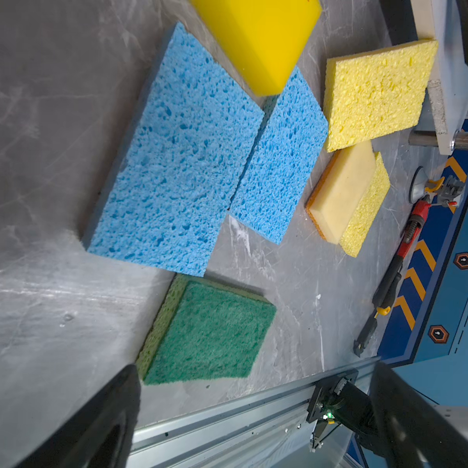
<question>Sweeping your gaze up the frame from its lower edge, which would you notice first, the green sponge at x=204, y=340 or the yellow foam sponge at x=376, y=83?
[A] the yellow foam sponge
[B] the green sponge</question>
<answer>[B] the green sponge</answer>
<question>If sunlight bounced off a mirror at the green sponge at x=204, y=340 and landed on the yellow foam sponge at x=376, y=83, which way in the frame would the reflected light travel, left or right?
[A] right
[B] left</question>
<answer>[A] right</answer>
<question>To push the yellow foam sponge at x=376, y=83 off the nearer of the photo's left and right edges, which side of it do I poke, left or right?
[A] left
[B] right</question>
<answer>[A] left</answer>
